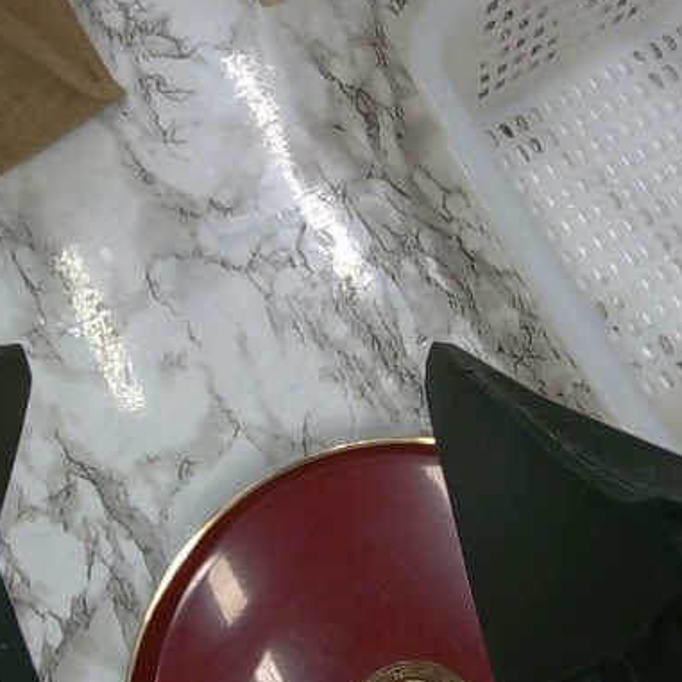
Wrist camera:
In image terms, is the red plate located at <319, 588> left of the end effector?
no
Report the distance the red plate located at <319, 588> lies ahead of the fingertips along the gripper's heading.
29 mm
